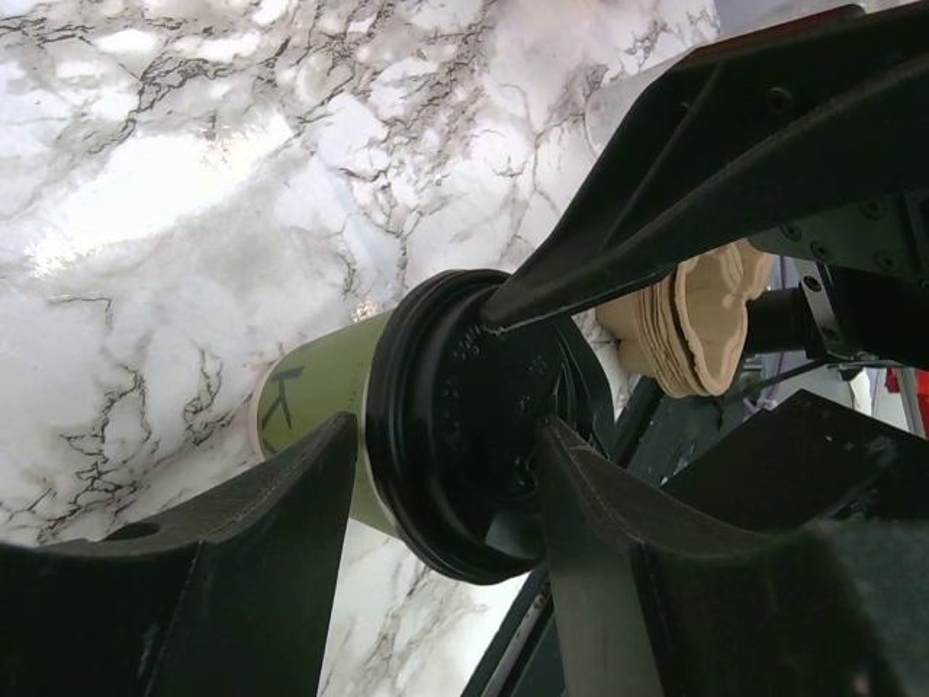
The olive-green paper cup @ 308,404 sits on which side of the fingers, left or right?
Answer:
left
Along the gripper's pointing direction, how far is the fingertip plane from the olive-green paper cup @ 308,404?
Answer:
1.1 inches
